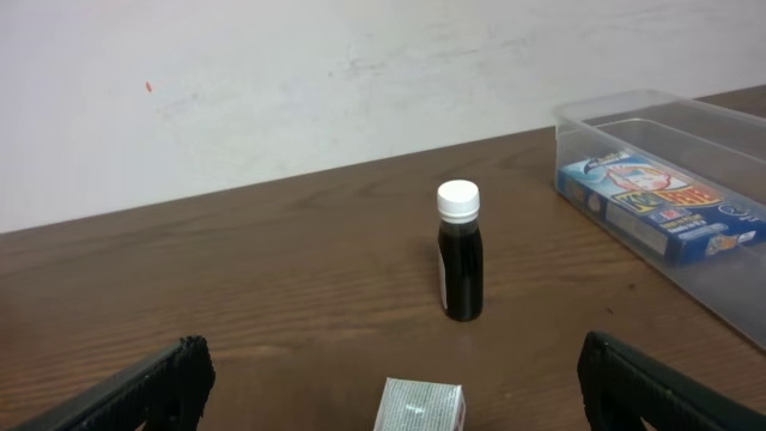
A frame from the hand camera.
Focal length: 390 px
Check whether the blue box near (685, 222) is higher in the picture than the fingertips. yes
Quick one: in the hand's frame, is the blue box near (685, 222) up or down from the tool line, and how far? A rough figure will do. 0.07 metres down
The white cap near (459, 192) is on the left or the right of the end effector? right
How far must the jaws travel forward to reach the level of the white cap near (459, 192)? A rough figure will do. approximately 0.19 metres
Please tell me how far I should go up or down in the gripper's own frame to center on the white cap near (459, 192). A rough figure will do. 0.03 metres down
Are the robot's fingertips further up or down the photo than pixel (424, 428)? up
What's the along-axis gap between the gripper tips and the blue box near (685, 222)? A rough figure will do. approximately 0.20 metres
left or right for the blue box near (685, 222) right
